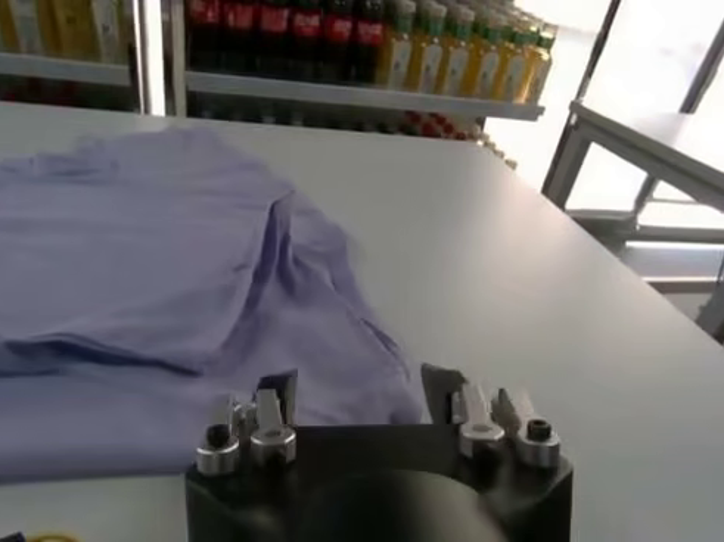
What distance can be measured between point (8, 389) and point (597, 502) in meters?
0.291

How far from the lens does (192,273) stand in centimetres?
33.4

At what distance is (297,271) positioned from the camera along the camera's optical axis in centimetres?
35.3

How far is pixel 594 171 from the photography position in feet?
7.556

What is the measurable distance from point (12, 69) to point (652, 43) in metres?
2.150

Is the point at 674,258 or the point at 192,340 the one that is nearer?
the point at 192,340

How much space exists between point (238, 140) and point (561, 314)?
394mm

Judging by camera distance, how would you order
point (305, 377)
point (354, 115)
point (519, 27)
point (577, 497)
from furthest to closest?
1. point (354, 115)
2. point (519, 27)
3. point (305, 377)
4. point (577, 497)

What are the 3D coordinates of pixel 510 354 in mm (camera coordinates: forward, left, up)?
(320, -97, -54)

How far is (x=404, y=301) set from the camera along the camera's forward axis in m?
0.351

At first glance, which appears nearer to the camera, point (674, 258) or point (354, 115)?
point (354, 115)

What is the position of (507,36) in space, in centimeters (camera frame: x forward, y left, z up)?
(116.8, -34.6, 55.7)

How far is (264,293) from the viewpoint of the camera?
32.8 cm

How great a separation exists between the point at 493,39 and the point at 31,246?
1124 millimetres

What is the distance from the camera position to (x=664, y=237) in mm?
2519

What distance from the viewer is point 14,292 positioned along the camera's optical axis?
287 millimetres

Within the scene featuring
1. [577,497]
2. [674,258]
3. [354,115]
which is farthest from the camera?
[674,258]

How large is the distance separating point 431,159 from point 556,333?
1.065ft

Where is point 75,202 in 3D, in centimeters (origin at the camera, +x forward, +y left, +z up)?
(38.6, 23.0, 5.5)

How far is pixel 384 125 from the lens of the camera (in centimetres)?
142.0

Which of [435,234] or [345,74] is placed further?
[345,74]

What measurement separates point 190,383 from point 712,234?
118.22 inches

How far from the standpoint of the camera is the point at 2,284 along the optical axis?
11.49 inches
